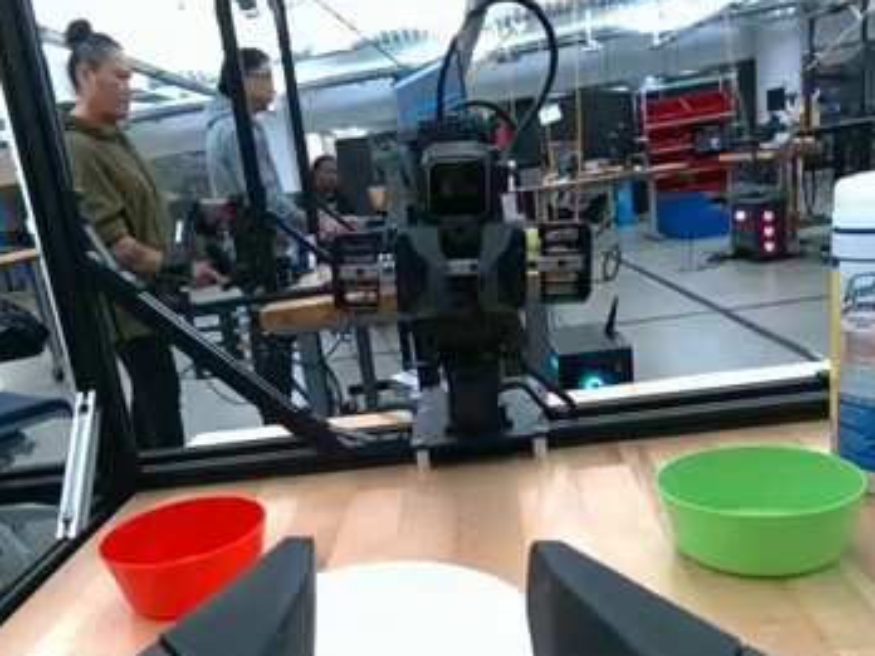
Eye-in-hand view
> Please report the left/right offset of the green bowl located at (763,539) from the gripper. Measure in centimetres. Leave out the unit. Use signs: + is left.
-22.6
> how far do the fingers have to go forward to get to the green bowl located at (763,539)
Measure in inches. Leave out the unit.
12.8
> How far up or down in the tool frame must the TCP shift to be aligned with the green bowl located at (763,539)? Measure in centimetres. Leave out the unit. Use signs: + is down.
16.2
